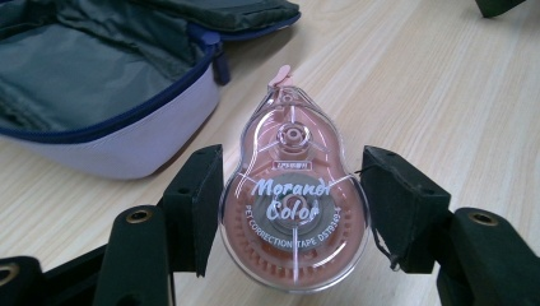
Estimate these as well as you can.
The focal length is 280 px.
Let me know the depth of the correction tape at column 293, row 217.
I'd estimate 7.5 cm.

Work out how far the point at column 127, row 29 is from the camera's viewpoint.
Looks like 22.7 cm.

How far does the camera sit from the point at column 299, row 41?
The camera is 23.3 cm from the point at column 299, row 41.

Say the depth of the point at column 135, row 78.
Depth: 20.6 cm.

